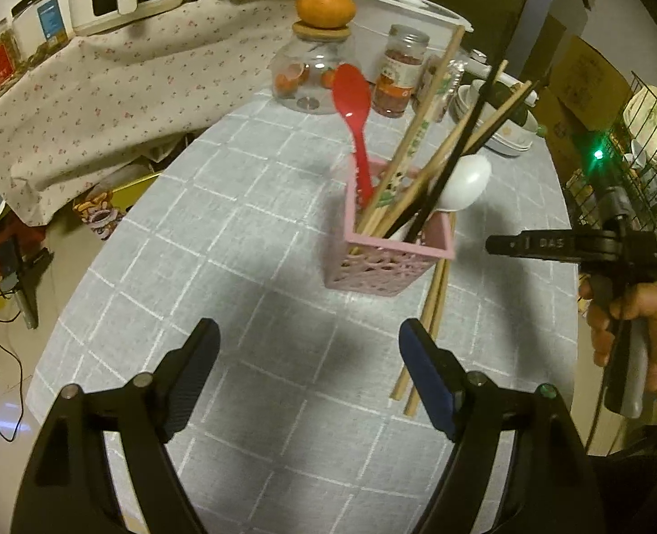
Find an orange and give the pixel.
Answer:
[325,7]

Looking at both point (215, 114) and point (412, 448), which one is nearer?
point (412, 448)

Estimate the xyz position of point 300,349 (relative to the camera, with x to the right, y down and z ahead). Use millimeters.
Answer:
(-25, 75, 244)

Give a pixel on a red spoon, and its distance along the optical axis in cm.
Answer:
[353, 115], 18.2 cm

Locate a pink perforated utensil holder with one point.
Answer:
(392, 255)

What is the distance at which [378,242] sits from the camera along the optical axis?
18.2 centimetres

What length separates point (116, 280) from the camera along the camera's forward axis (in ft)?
0.778

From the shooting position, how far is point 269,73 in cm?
53.6

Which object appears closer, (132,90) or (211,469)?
(211,469)

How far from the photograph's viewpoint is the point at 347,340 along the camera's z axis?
25.4 centimetres

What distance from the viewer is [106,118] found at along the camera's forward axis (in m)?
0.371

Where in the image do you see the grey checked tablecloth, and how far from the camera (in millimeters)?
(229,237), 280 millimeters

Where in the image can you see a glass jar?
[315, 70]

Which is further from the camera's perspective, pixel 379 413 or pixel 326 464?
pixel 379 413

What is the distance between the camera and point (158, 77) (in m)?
0.401

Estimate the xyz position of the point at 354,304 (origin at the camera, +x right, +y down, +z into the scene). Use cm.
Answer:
(2.5, 3.7, 27.0)

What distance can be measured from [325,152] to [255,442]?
13.75 inches

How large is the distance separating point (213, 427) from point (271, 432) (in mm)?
51

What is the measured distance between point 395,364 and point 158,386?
0.222 m

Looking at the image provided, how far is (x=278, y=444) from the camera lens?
0.204 m

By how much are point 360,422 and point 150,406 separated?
0.203 metres

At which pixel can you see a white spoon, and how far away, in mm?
(465,183), 175 mm

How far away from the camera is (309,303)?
10.40 inches
